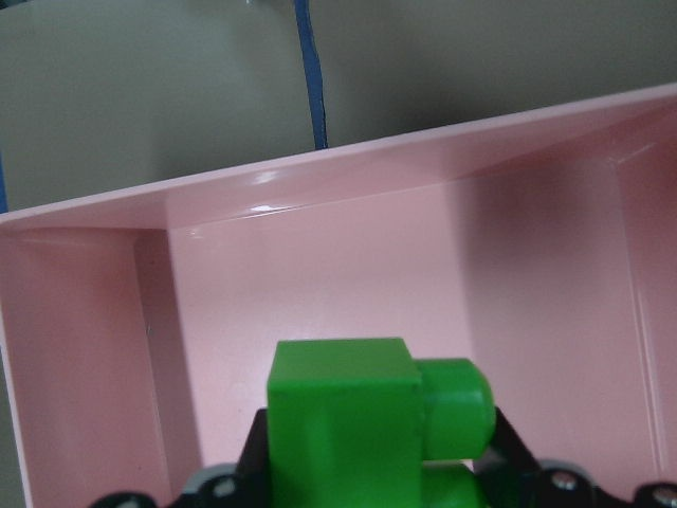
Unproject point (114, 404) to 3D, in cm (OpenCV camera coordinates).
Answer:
(-13.8, 9.2, 29.9)

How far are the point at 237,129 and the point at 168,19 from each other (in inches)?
3.46

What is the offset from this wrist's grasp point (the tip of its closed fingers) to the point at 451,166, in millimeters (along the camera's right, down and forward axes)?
(44, -102, 89)

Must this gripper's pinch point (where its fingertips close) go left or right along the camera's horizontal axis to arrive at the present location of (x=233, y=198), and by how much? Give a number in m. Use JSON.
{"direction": "left", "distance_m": 0.068}

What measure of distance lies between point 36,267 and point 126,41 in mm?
165

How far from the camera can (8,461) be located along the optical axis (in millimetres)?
366

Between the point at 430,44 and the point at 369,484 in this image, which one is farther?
the point at 430,44

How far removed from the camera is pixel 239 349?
0.319 metres

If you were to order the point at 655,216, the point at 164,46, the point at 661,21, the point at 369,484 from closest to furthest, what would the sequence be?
the point at 369,484 < the point at 655,216 < the point at 661,21 < the point at 164,46

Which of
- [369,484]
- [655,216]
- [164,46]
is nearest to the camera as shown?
[369,484]

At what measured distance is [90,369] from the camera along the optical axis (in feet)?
0.936

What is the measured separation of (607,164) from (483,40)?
0.321 feet

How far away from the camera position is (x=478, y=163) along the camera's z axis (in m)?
0.248

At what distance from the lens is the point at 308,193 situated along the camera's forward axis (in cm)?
27.0

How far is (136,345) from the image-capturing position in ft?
1.065

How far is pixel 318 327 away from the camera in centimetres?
30.6

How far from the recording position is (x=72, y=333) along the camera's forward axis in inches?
10.89

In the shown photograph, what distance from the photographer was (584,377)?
0.900 ft

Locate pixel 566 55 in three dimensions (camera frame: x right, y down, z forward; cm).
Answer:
(12.5, -11.0, 27.2)

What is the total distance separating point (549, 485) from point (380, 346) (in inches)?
2.07

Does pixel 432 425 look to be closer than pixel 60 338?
Yes

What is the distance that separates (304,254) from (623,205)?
7.16 inches

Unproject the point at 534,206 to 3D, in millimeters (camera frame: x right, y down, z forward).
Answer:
(109, -27, 277)

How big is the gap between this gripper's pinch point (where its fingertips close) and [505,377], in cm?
14.9

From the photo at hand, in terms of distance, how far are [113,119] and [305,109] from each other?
135 millimetres

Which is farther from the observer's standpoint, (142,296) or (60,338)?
(142,296)

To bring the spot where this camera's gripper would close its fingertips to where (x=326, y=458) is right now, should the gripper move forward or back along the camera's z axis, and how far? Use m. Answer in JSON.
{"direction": "back", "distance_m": 0.041}
